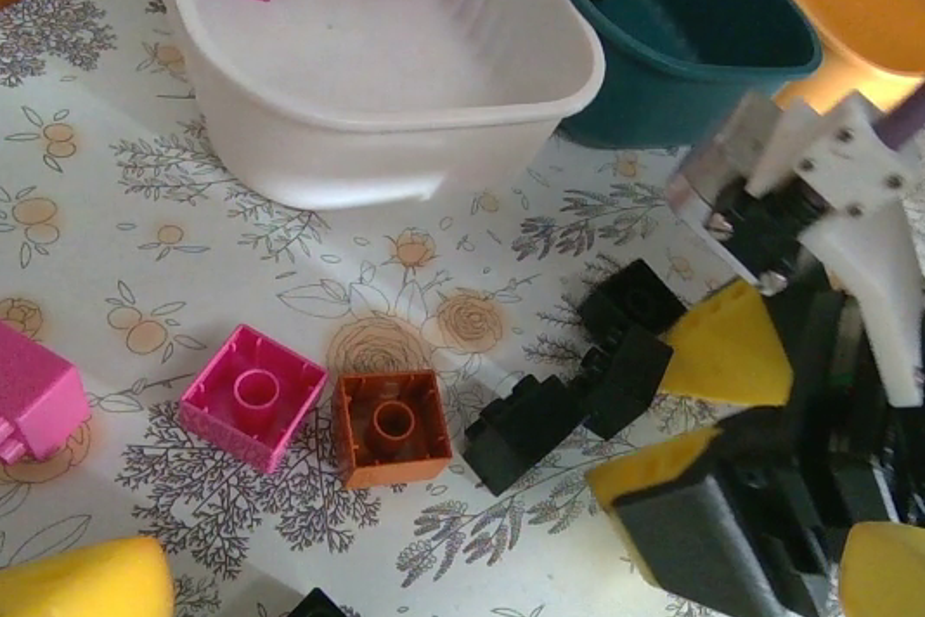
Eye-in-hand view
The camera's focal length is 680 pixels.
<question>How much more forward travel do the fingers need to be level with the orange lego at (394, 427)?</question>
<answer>11.2 cm more.</answer>
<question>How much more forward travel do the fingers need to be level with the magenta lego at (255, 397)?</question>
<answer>10.8 cm more.</answer>
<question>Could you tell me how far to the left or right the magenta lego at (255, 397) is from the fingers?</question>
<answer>Around 7.5 cm to the left.</answer>
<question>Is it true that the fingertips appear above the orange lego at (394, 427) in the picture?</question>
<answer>No.</answer>
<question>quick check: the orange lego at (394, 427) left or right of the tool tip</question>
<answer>Left, judging by the image.</answer>
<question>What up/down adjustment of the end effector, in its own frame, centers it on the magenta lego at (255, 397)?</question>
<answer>It's 4.1 cm down in the gripper's frame.</answer>
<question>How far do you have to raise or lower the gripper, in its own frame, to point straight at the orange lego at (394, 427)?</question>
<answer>You'd move 5.5 cm down.</answer>
